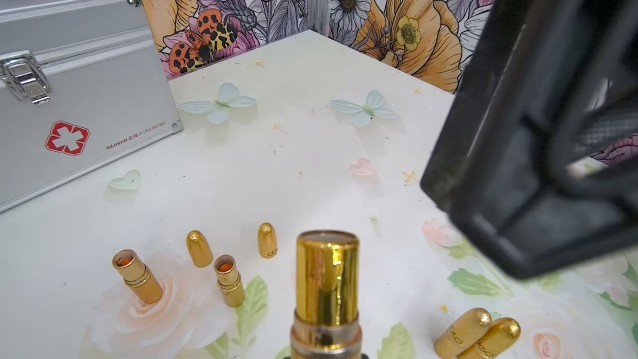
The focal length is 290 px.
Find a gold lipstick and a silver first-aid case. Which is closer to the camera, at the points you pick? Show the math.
Gold lipstick: pixel (325, 333), depth ≈ 6.9 cm
Silver first-aid case: pixel (47, 95), depth ≈ 29.3 cm
Compare the depths: 6.9 < 29.3
Answer: gold lipstick
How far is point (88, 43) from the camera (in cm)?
29.7
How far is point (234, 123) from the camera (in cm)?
45.1
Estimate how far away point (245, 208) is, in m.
0.350
